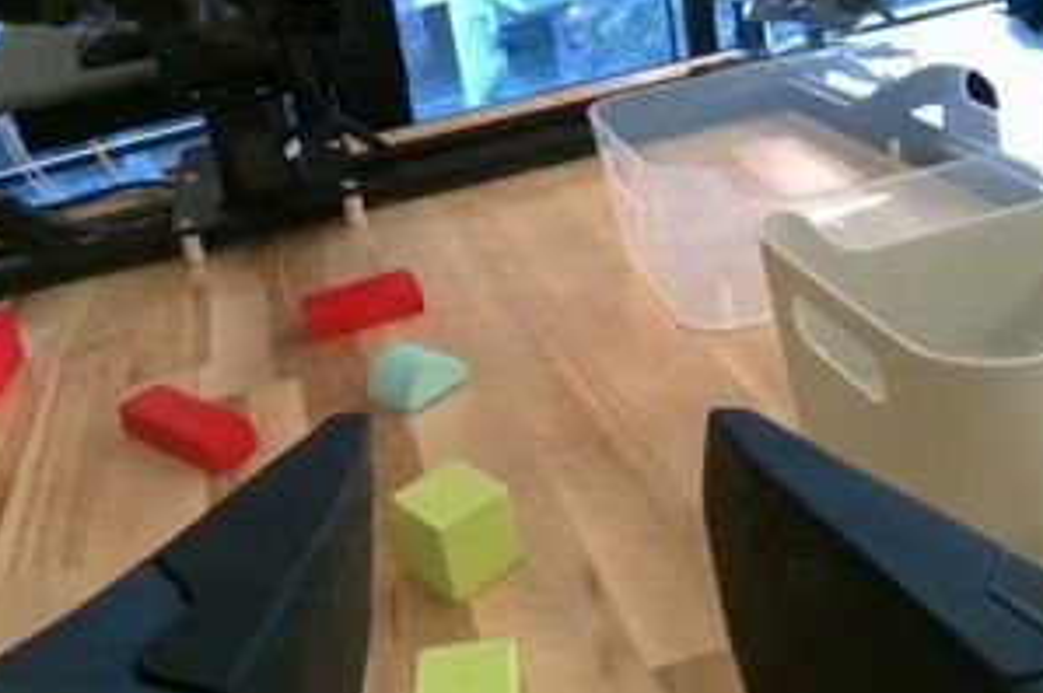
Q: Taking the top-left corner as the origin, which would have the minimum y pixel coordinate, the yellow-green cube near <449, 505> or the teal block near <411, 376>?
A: The teal block.
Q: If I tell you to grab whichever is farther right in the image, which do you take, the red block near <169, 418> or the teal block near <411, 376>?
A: The teal block.
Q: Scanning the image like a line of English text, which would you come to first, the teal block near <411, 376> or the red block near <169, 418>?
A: The red block.
